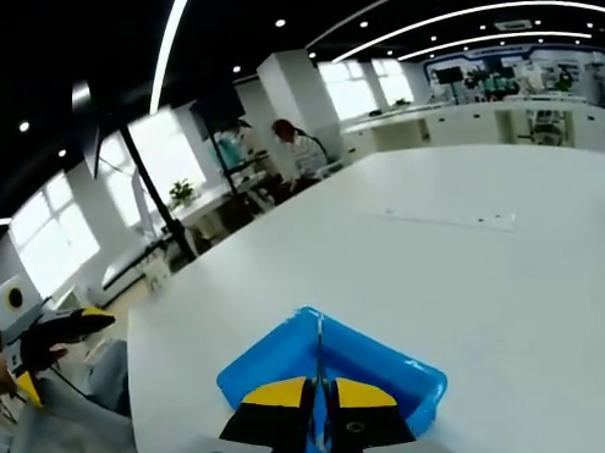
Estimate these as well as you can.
Which is more close to camera, the spot at pixel (183, 180) or the container seen at (406, 379)? Return JSON.

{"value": "container seen at (406, 379)"}

Taking depth into account, what's the distance between the spot at pixel (502, 130) and the container seen at (406, 379) (metres)? Return JSON.

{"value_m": 2.8}

Report the point-to-point distance between the spot at pixel (124, 288) and the spot at pixel (290, 299). Measure in metres. Return JSON.

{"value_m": 4.5}

Report the depth value at the spot at pixel (502, 130). Measure in metres. Return JSON.

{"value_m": 1.9}

